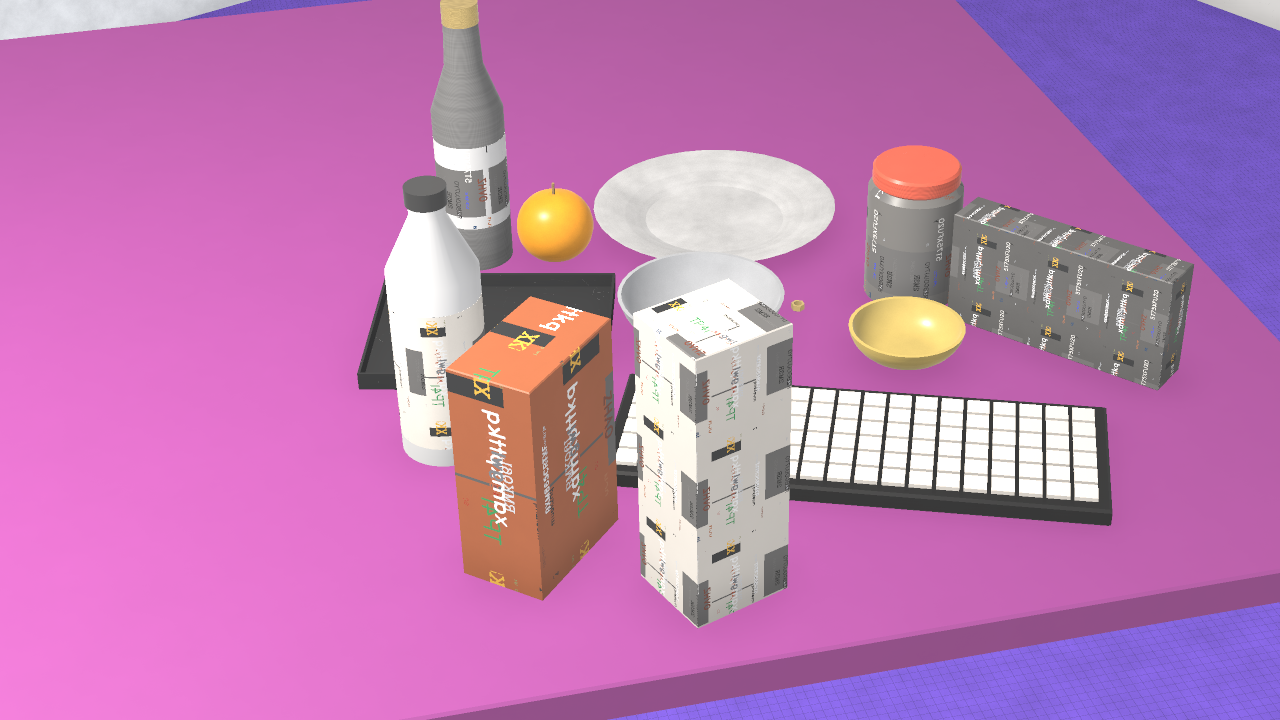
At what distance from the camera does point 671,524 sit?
1260 mm

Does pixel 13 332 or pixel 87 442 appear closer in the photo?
pixel 87 442

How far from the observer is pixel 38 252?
67.62 inches

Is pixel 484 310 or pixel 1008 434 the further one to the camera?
pixel 484 310

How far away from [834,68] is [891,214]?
487 millimetres

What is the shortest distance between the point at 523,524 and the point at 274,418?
0.993 ft

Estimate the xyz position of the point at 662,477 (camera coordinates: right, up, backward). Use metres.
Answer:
(0.014, -0.075, -1.249)

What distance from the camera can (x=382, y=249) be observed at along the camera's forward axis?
5.603 feet

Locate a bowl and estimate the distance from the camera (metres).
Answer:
(906,332), 1.565 metres

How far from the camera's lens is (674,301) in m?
1.221

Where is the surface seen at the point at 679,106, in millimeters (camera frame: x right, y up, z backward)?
(39, 249, -1935)

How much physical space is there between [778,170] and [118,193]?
60.5cm

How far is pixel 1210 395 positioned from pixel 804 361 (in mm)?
308

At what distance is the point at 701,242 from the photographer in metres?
1.697

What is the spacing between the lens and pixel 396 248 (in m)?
1.365

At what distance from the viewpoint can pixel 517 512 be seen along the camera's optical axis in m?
1.272

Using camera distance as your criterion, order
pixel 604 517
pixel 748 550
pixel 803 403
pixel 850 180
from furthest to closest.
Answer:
pixel 850 180 > pixel 803 403 > pixel 604 517 > pixel 748 550

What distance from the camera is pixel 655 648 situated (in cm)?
126.1
